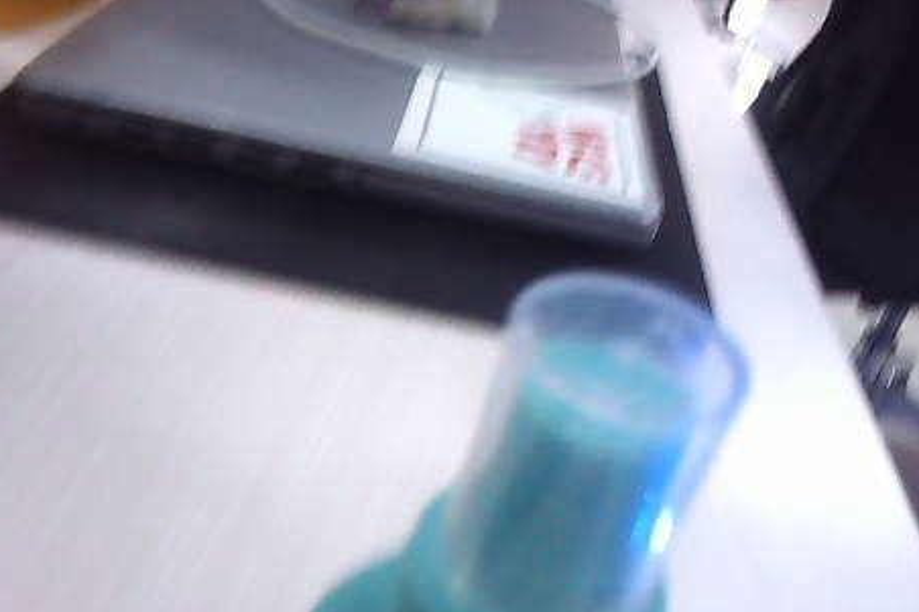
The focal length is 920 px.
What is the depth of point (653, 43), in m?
0.53
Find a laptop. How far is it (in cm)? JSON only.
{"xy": [188, 72], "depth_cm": 32.9}
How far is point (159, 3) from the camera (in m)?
0.38
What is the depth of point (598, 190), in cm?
31.6
